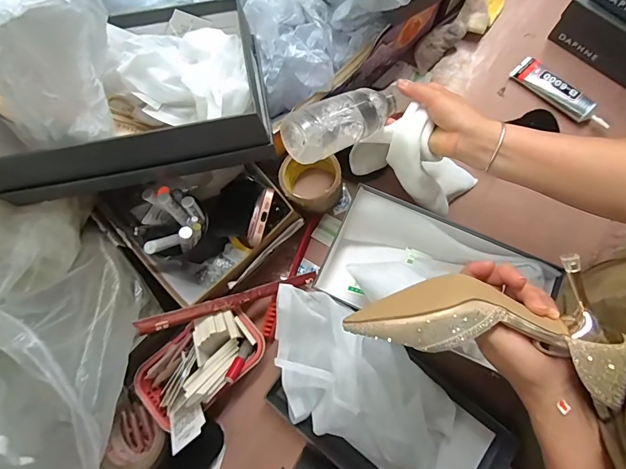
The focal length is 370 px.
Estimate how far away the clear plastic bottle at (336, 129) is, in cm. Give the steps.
Opposite edges: (283, 146), (398, 91)
Actual span: about 14.7 cm
Span in the image = sqrt((398 - 283)^2 + (146 - 91)^2) = 127 px
Distance = focal length * actual span / span in the image = 370 * 14.7 / 127 = 42.8 cm
